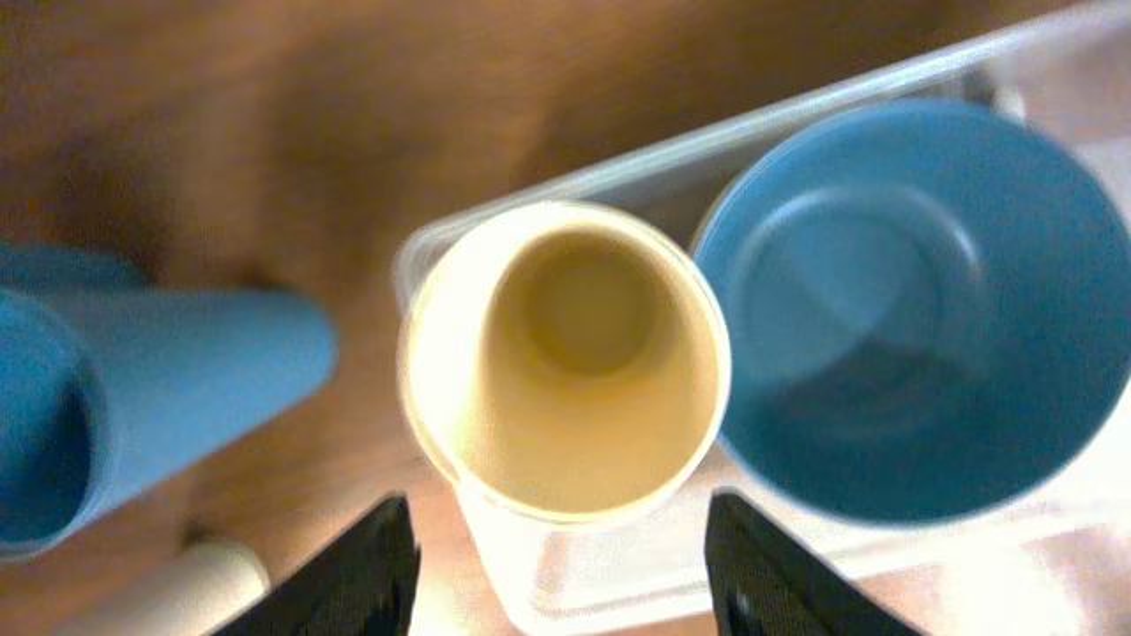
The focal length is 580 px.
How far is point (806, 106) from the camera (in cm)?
21.0
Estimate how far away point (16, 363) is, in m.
0.234
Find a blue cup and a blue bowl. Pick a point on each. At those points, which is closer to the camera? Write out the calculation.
Blue cup: pixel (147, 373), depth ≈ 20.5 cm
Blue bowl: pixel (912, 249), depth ≈ 27.7 cm
Compare the depths: 20.5 < 27.7
Closer to the camera: blue cup
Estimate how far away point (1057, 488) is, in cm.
31.2
